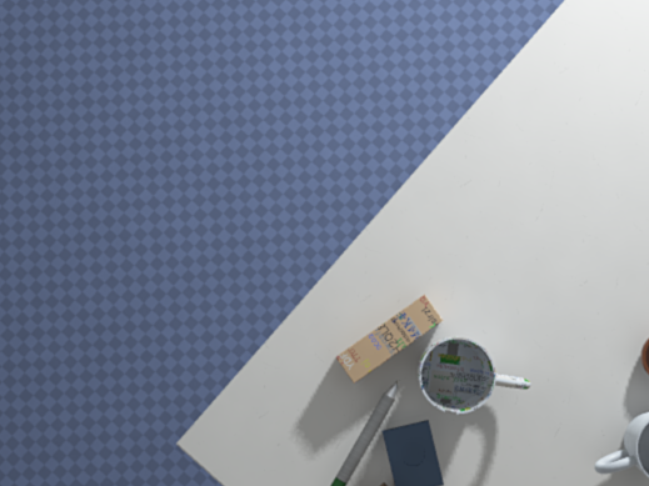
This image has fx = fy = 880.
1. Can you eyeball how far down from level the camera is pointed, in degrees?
84
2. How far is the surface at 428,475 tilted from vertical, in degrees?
90
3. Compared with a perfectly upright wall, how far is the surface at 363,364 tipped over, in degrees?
90
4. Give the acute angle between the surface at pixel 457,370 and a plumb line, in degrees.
90
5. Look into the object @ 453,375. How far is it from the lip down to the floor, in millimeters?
65
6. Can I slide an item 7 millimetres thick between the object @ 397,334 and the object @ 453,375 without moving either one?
yes
